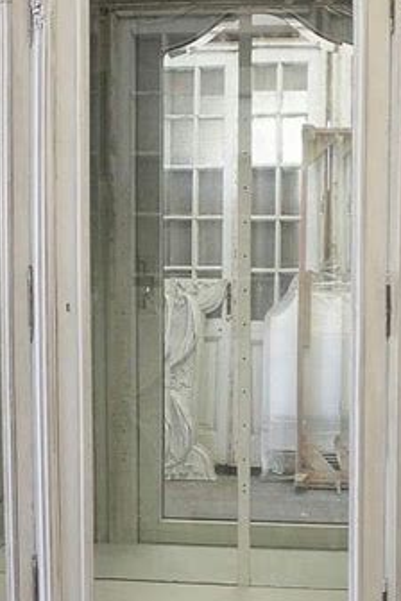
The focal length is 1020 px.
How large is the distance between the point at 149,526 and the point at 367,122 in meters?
1.01

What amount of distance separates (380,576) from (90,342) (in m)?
0.74

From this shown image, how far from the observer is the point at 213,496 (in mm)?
2320

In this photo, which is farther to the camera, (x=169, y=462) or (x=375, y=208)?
(x=169, y=462)

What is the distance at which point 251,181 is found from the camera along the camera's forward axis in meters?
2.25

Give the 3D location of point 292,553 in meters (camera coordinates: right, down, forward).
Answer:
(0.20, 0.55, 2.21)

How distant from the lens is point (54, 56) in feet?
6.62

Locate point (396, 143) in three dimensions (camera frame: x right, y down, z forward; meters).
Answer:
(0.37, -0.30, 1.95)

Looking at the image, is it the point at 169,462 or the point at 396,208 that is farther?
the point at 169,462

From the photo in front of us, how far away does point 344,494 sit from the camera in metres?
2.10

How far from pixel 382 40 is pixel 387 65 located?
0.05 meters

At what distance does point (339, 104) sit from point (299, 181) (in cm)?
20

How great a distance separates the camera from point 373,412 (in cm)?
199

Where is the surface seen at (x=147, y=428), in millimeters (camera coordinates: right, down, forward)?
(-117, 284, 2275)

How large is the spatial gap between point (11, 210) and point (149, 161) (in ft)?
1.09

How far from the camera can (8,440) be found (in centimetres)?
212

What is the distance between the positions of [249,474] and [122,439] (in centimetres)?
30

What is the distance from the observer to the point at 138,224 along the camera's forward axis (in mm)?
2236

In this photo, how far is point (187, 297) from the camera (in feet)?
7.56

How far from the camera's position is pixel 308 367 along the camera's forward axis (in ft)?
7.25
